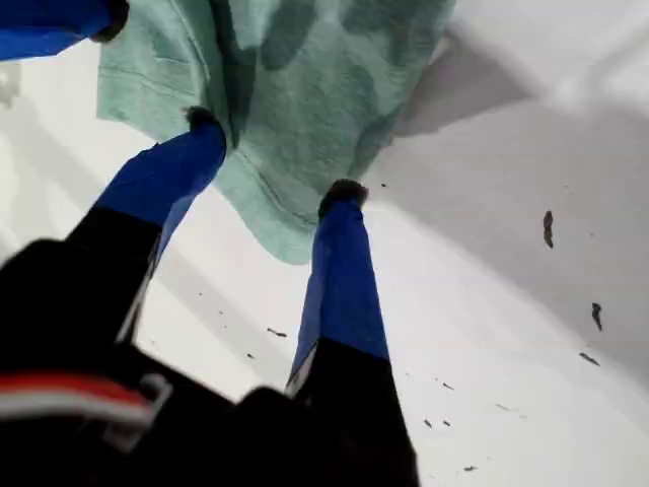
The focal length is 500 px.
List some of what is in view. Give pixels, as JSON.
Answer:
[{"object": "shirt", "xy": [304, 101]}]

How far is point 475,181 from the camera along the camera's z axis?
14.9 centimetres

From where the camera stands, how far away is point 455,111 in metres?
0.14

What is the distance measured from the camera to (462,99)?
0.14 metres
